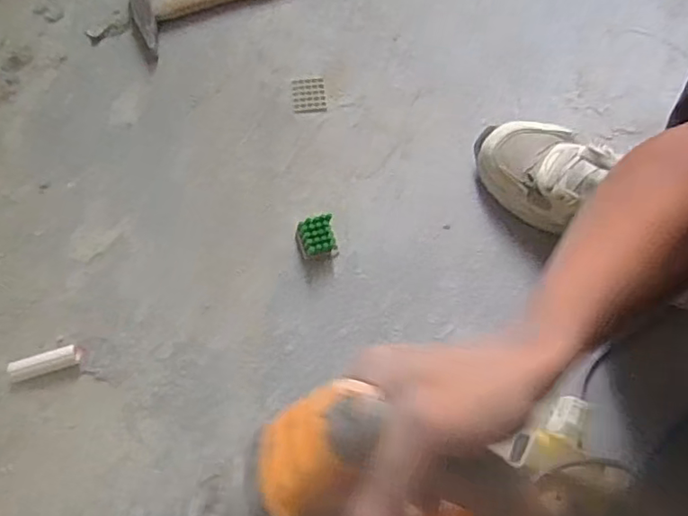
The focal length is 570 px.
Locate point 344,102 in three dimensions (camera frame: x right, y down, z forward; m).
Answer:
(0.000, -0.188, 0.675)

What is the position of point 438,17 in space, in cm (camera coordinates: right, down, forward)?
(12.0, -30.6, 71.2)

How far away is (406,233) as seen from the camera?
645 millimetres

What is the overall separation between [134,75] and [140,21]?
2.69 inches

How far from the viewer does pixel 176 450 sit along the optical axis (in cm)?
57.5

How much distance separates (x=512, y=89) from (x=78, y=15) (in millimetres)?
541

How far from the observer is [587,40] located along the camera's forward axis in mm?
706

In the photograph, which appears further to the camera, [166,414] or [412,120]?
[412,120]

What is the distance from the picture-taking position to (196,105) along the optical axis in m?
0.663

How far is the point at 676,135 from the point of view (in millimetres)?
385

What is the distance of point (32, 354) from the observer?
581mm

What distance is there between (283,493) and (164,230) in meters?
0.406

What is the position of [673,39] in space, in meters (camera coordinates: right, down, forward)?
(0.405, -0.271, 0.707)

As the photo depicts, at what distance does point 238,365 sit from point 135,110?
12.84 inches

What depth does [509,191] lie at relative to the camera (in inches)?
24.74

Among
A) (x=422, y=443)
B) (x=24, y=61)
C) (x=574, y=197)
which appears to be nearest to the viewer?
(x=422, y=443)

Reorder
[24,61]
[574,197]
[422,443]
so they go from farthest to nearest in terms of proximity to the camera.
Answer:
[24,61], [574,197], [422,443]

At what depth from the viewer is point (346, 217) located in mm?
644

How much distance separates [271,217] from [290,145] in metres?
0.089

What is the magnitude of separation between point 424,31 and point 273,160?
0.843ft

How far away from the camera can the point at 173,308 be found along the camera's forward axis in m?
0.610

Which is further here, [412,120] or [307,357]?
[412,120]

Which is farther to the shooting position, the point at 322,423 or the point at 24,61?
the point at 24,61
